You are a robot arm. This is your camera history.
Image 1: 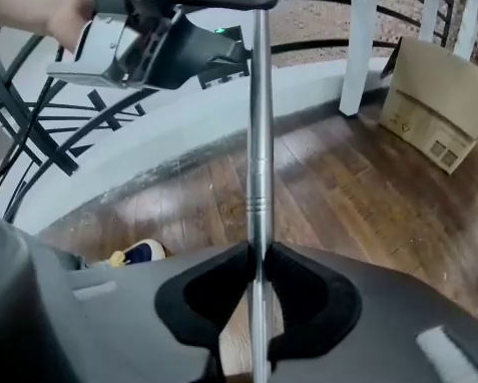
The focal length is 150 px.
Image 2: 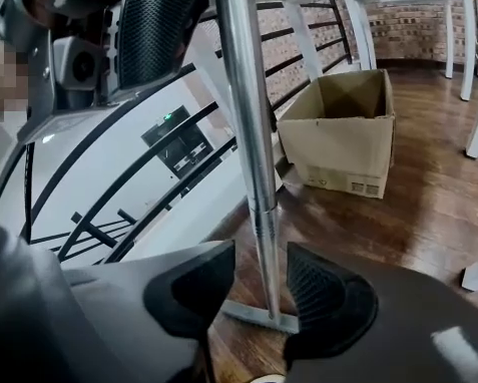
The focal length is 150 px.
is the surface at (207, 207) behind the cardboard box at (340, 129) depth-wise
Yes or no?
yes

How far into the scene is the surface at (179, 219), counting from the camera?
approx. 629 mm

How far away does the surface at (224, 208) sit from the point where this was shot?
approx. 654 mm

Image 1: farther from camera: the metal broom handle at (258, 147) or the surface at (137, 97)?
the surface at (137, 97)

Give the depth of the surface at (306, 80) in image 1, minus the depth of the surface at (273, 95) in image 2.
-1773 mm

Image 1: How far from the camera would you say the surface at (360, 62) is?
approx. 240 mm

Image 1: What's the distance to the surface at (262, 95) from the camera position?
approx. 99 mm

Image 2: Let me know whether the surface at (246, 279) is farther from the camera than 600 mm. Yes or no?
no

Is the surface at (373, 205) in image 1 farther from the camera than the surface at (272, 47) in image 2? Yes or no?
no

